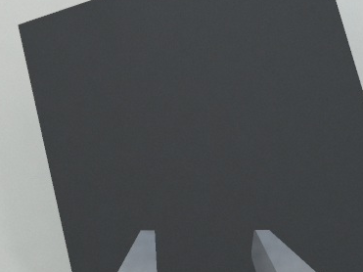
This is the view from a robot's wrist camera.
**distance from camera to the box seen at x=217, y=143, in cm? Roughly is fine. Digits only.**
19

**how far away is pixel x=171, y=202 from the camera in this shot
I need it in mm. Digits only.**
190

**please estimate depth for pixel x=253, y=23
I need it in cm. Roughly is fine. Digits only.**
19

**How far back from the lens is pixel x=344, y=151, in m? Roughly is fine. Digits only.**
0.18

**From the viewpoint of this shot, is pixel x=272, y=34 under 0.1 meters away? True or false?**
False.

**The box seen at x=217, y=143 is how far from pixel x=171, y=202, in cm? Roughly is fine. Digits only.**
3

